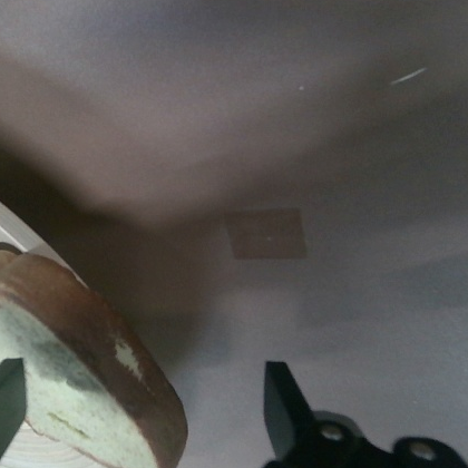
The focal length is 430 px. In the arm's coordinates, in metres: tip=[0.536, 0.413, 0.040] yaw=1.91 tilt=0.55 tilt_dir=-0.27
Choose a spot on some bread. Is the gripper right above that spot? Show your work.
Bread: pixel (101, 398)
Spot straight below the gripper: (149, 373)
Offset right in the image ≈ -0.009 m
Offset up in the image ≈ 0.008 m, after correcting for the viewing angle (in raw pixels, the point is below the landing spot)
Image right, in the arm's axes = (cos(yaw), sin(yaw)) = (cos(1.91), sin(1.91)) = (-0.333, 0.943)
Image up, in the arm's axes = (-sin(yaw), cos(yaw)) = (-0.943, -0.333)
Move = offset right × image right + offset up × image up = -0.009 × (-0.333, 0.943) + 0.008 × (-0.943, -0.333) = (-0.005, -0.011) m
New position = tip + move = (0.536, 0.413) + (-0.005, -0.011) = (0.531, 0.402) m
Length of the move = √((-0.005)² + (-0.011)²) = 0.012 m
Lined up (within 0.02 m)? 0.012 < 0.02, so yes
